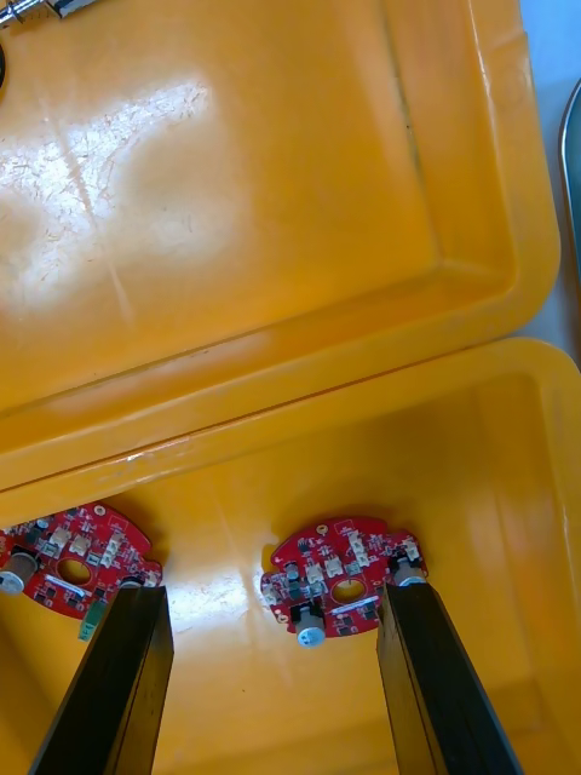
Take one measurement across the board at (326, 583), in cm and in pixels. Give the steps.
Physical size: about 9.0 cm
Edge pixels: (269, 606), (418, 546)
Size in the image = sqrt((418 - 269)^2 + (606 - 546)^2) = 161 px
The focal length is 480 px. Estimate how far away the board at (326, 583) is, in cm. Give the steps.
Distance from the camera = focal length * physical size / size in the image = 480 * 9.0 / 161 = 26.8 cm
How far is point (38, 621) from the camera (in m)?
0.285
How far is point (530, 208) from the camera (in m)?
0.160
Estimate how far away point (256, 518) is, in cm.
26.5
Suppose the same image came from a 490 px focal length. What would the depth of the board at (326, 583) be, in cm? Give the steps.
Distance from the camera = focal length * physical size / size in the image = 490 * 9.0 / 161 = 27.4 cm
